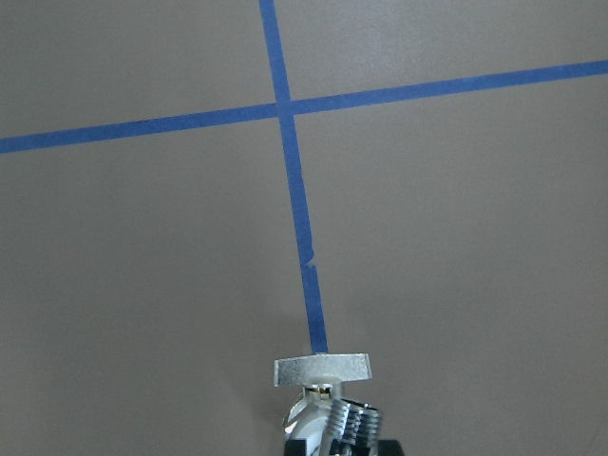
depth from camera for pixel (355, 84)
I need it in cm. 29.3 centimeters
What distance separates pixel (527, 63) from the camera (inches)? 11.8 inches
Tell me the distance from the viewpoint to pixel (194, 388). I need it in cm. 26.2 centimeters
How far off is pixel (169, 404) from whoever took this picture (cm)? 26.1 centimeters
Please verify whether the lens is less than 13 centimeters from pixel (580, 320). No
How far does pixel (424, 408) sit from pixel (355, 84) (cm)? 21.0 centimeters
